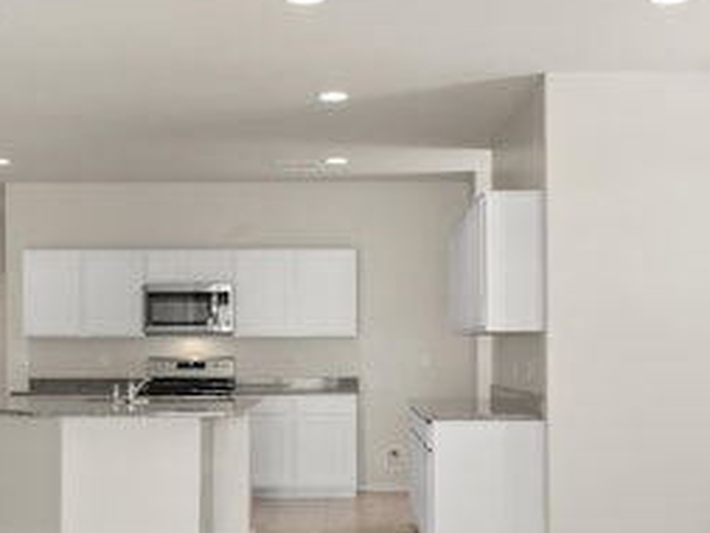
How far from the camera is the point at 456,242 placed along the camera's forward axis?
7.81m

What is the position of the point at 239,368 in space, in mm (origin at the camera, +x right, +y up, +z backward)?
(-1012, -906, -10039)

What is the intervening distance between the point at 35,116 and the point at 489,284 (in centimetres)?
304

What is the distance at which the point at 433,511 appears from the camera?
6.11m

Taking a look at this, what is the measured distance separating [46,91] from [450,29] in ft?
8.03

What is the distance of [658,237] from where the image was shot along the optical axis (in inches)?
240

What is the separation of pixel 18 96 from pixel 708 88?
12.5 feet

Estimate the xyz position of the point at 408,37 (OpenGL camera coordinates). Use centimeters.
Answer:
(25, 106, -541)

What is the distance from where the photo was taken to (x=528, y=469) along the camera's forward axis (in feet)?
20.0

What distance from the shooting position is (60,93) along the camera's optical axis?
653 cm

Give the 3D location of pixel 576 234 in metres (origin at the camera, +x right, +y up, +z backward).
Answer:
(1.17, 0.17, -6.09)

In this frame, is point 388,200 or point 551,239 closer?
point 551,239

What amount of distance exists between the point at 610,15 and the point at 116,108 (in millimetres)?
3146

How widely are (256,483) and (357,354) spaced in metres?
1.43

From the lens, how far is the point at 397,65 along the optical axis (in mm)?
5941

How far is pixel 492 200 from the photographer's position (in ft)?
20.5

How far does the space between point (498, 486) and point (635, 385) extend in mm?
906

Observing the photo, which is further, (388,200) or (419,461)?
(388,200)

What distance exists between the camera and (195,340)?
10067mm

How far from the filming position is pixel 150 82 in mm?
6259

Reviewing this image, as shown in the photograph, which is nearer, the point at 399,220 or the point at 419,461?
the point at 419,461
